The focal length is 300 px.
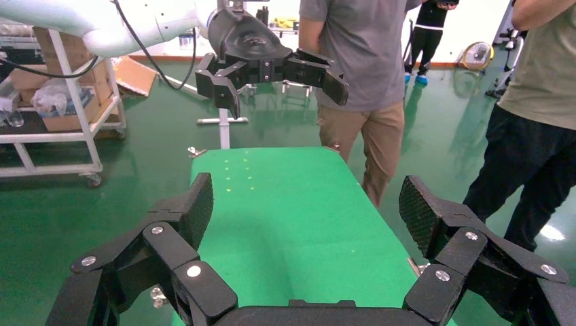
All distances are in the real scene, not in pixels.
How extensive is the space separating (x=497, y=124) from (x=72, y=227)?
6.433 feet

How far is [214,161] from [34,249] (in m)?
1.01

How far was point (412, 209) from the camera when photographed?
5.40 inches

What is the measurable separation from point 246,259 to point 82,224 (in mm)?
1201

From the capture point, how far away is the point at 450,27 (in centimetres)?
405.1

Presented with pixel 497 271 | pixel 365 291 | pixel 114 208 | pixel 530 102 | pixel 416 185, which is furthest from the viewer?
pixel 114 208

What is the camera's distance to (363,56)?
3.185ft

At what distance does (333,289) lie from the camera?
676 mm

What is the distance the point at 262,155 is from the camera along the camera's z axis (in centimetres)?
114.0

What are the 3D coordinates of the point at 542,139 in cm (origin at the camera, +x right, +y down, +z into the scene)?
(89.1, -9.4, 103.6)

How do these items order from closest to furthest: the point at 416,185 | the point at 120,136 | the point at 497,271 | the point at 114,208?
the point at 497,271
the point at 416,185
the point at 114,208
the point at 120,136

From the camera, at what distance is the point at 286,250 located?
2.487ft

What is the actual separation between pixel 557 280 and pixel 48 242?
180.5 centimetres

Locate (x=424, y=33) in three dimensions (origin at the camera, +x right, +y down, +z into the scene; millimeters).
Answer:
(1578, -1553, 3440)

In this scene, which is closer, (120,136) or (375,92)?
(375,92)

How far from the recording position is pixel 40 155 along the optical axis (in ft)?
6.35

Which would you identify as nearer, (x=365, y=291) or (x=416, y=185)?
(x=416, y=185)

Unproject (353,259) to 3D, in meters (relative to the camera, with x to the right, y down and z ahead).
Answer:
(0.159, 0.233, 0.742)

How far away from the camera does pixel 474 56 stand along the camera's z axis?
416.9cm

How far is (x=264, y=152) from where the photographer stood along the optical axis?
1.16m

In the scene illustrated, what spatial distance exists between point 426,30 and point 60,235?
12.674 feet

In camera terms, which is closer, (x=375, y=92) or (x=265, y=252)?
(x=265, y=252)

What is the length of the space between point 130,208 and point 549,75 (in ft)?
6.17
